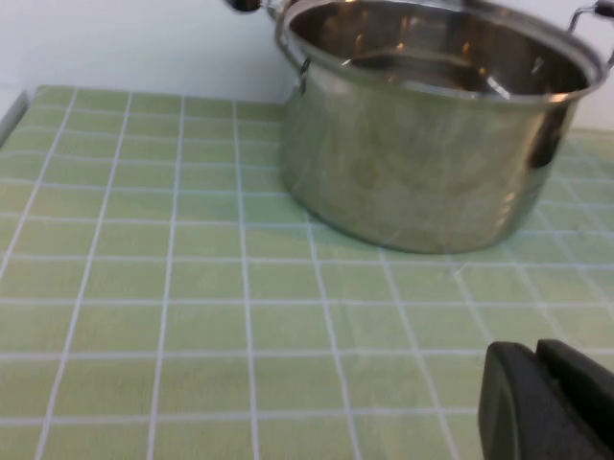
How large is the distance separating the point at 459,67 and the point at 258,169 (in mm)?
214

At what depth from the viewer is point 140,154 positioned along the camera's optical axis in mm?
488

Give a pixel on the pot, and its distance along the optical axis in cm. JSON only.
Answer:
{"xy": [436, 119], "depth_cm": 34.6}

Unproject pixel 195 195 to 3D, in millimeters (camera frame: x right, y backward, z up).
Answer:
(-84, -449, 33)

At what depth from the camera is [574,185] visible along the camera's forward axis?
0.537 meters

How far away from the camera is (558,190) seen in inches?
20.70

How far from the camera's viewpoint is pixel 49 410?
28.2cm

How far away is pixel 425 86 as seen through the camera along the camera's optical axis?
1.102ft

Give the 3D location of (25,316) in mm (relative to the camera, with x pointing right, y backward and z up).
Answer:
(-156, -328, -45)

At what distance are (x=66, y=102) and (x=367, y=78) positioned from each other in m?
0.328

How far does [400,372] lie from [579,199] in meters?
0.291

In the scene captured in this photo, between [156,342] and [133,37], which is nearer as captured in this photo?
[156,342]

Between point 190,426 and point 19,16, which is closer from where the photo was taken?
point 190,426

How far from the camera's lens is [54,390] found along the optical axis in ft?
0.955

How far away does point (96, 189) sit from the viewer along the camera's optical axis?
438 mm

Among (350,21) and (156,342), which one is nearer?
(156,342)

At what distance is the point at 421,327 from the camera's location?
0.358m

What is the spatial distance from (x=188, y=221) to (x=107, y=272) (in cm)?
7.5
